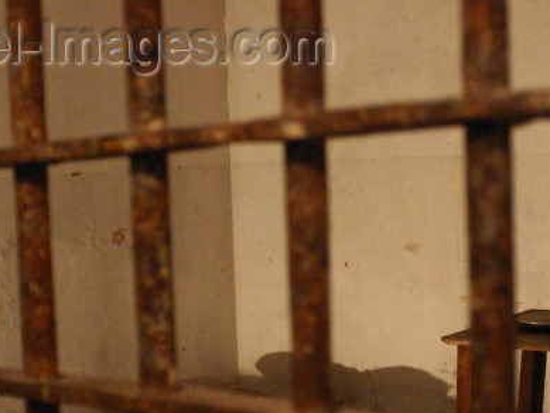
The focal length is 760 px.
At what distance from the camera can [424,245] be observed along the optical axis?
261 centimetres

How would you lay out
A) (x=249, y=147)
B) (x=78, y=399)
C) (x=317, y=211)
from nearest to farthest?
(x=317, y=211) < (x=78, y=399) < (x=249, y=147)

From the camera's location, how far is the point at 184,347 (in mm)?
2850

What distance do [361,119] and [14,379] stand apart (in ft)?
1.38

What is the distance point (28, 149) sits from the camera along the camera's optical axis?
69 centimetres

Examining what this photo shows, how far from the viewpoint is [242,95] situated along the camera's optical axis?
305 centimetres

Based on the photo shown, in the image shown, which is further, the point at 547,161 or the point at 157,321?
the point at 547,161

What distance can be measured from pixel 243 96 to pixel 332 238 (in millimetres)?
685

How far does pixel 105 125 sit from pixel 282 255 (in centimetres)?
83

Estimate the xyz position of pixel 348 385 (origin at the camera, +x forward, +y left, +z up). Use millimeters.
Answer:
(2799, -272, -661)

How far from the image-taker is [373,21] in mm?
2705

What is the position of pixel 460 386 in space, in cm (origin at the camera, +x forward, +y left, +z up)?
(195, -48, -46)

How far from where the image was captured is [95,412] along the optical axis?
2457mm

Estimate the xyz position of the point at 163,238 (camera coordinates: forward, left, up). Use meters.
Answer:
(0.65, 0.09, -0.03)

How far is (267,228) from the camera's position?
9.82 ft

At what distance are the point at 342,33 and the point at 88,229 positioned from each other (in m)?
1.14

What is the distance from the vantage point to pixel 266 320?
119 inches

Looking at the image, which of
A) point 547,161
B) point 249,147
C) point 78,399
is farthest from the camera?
point 249,147

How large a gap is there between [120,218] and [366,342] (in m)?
0.98

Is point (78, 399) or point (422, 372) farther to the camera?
point (422, 372)

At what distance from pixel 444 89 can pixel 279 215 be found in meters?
0.79

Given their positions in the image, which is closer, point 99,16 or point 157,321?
point 157,321

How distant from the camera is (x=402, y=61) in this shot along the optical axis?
2650 millimetres
